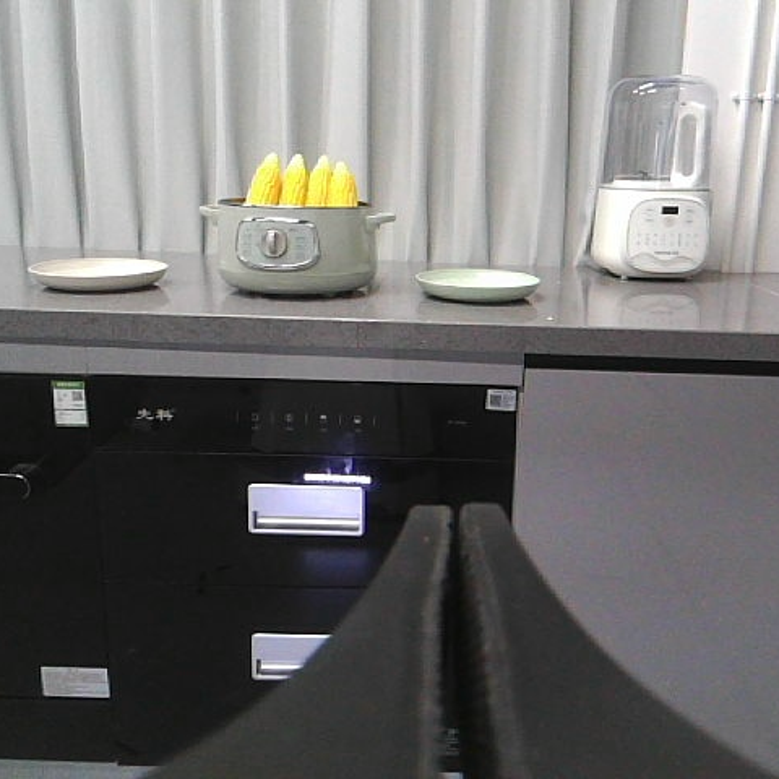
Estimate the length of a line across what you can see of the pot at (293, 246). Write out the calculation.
Physical span ≈ 23.3 cm
Opposite edges: (218, 244), (375, 250)
Span in the image = √((375 - 218)² + (250 - 244)²) = 157 px
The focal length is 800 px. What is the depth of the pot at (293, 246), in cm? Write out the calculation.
Depth = focal length · physical span / span in the image = 800 · 23.3 / 157 = 118.7 cm
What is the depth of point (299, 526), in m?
1.155
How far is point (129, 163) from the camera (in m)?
1.653
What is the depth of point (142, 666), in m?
1.214
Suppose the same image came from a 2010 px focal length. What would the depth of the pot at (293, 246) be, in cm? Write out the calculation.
Depth = focal length · physical span / span in the image = 2010 · 23.3 / 157 = 298.3 cm
